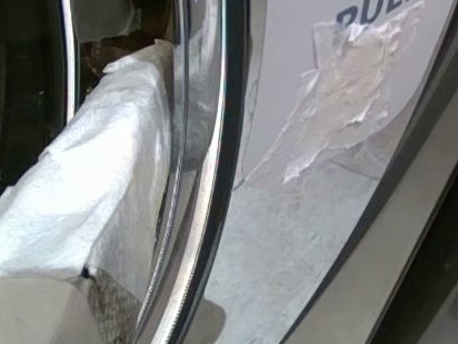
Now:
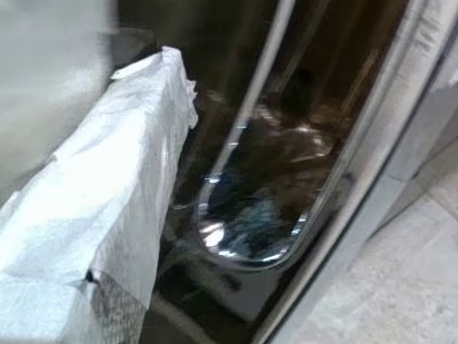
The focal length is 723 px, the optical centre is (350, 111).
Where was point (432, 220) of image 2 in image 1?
out of view
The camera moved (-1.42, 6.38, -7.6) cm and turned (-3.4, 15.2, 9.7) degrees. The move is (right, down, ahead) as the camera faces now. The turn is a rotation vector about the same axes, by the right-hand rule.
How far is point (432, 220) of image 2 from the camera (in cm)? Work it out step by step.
Same point in image 1: out of view, so can't triangulate
Depth ≈ 83.9 cm
